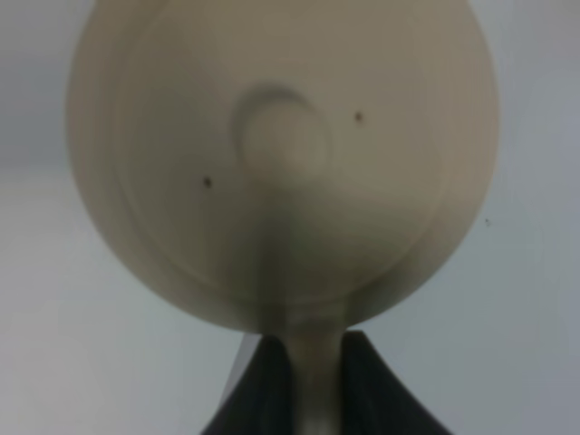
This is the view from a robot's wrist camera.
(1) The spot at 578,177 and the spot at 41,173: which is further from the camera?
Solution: The spot at 578,177.
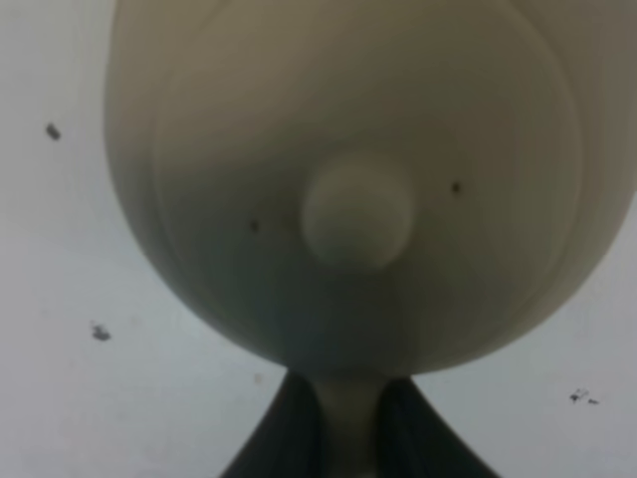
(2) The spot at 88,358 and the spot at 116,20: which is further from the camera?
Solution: The spot at 88,358.
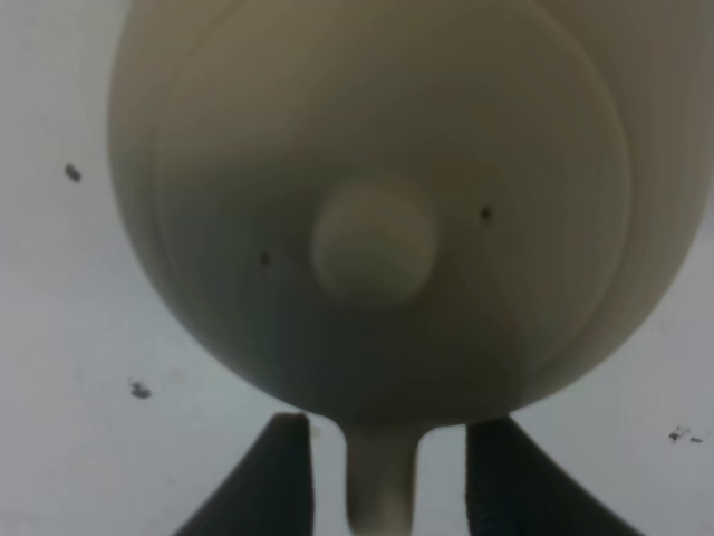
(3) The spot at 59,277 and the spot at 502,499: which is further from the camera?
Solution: The spot at 59,277.
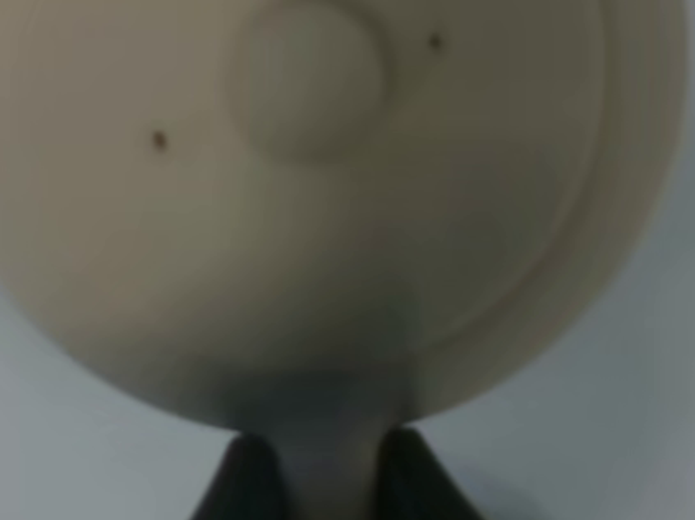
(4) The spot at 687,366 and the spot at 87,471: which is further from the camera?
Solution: The spot at 687,366.
